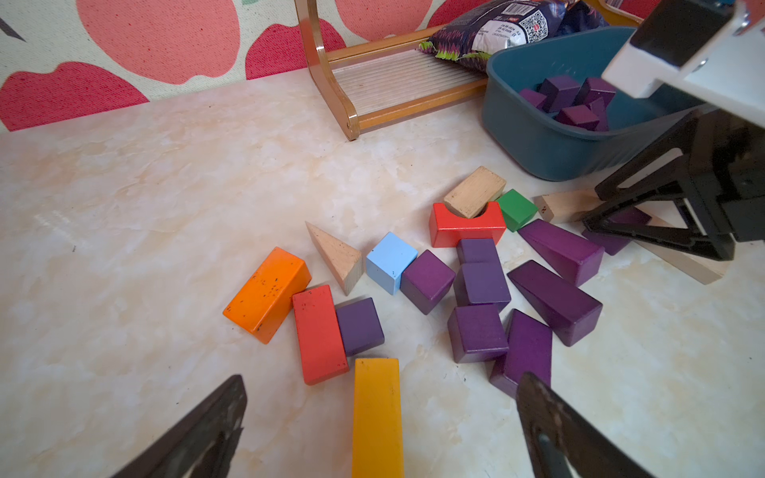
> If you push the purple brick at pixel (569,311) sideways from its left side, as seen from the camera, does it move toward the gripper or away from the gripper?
away from the gripper
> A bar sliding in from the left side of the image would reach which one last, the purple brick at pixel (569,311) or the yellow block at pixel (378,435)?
the purple brick
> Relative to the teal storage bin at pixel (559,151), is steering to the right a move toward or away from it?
toward
